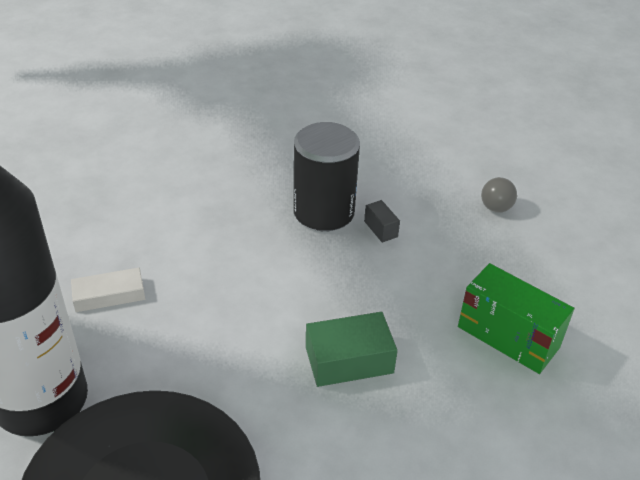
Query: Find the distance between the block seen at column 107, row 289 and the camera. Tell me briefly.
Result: Depth: 837 mm.
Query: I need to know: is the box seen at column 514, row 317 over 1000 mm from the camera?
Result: no
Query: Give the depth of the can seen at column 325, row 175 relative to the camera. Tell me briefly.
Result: Roughly 877 mm from the viewpoint.
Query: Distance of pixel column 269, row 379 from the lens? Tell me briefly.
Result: 781 mm.
